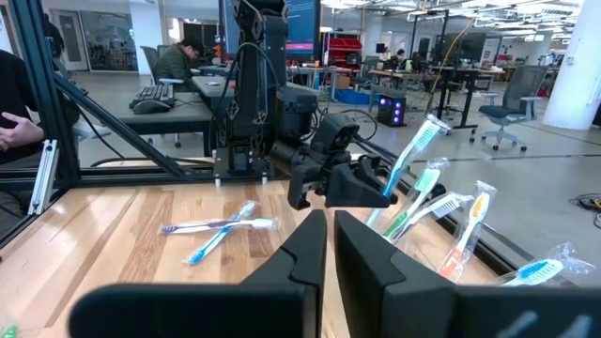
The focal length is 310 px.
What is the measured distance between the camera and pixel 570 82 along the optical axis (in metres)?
4.86

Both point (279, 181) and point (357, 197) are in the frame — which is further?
point (279, 181)

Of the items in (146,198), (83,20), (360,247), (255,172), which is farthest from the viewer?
(83,20)

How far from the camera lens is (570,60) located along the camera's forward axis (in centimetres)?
482.5

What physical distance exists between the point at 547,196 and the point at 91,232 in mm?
3517

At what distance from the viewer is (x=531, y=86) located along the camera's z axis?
11.949 feet

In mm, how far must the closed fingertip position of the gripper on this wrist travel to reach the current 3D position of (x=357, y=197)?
284

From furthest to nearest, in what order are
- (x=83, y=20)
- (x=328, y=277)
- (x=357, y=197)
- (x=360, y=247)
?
(x=83, y=20) > (x=328, y=277) > (x=357, y=197) > (x=360, y=247)

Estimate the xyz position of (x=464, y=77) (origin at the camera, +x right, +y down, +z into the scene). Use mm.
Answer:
(2466, -1395, 4558)

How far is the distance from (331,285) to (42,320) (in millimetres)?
342

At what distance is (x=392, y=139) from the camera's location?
4283 millimetres

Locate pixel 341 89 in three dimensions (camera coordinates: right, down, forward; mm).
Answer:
(773, -1518, 5748)

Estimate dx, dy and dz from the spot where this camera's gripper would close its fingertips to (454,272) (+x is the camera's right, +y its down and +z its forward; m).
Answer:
(0.147, 0.086, 0.201)

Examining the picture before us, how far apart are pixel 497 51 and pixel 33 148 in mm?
6151

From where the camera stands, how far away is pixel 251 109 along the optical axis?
2.071 feet

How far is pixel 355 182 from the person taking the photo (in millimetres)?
384

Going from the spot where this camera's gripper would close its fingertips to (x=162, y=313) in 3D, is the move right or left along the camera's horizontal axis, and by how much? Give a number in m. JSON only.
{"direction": "left", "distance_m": 0.027}

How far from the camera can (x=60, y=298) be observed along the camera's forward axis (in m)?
0.37

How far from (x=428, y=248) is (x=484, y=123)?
17.838 feet

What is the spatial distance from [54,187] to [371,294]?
77.3 centimetres

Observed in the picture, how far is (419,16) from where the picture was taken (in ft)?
16.87

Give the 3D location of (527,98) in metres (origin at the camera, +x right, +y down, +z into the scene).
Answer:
(2.751, -0.874, 3.664)

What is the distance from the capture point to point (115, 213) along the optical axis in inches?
22.01

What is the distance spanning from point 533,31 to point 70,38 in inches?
284.48

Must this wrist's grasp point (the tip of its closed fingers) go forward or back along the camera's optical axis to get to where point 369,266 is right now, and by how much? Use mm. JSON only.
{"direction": "back", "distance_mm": 43}

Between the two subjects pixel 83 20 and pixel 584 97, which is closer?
pixel 83 20

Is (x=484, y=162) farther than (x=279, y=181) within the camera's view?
Yes
